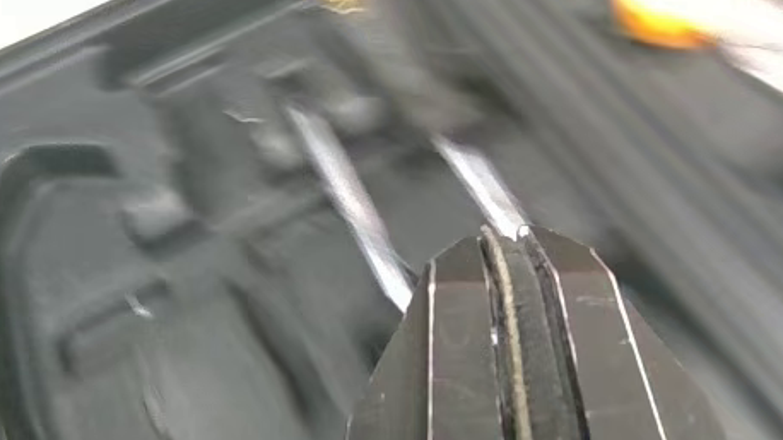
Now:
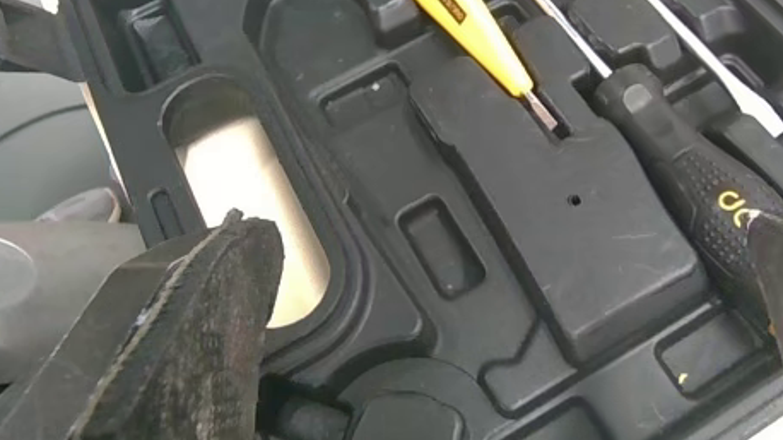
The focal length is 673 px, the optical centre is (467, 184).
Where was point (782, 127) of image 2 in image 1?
hidden
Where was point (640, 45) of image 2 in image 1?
hidden
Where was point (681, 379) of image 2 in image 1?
out of view
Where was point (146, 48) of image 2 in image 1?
out of view
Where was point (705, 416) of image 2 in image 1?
out of view
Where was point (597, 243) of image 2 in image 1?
out of view
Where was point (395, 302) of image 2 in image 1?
out of view
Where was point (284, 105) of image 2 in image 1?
out of view
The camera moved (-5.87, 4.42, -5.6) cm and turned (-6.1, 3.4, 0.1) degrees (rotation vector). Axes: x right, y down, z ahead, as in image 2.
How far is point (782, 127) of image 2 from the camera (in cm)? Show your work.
Same point in image 1: hidden, so can't triangulate
Depth: about 18.1 cm
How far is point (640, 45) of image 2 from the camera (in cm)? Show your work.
Same point in image 1: hidden, so can't triangulate
Depth: about 19.5 cm
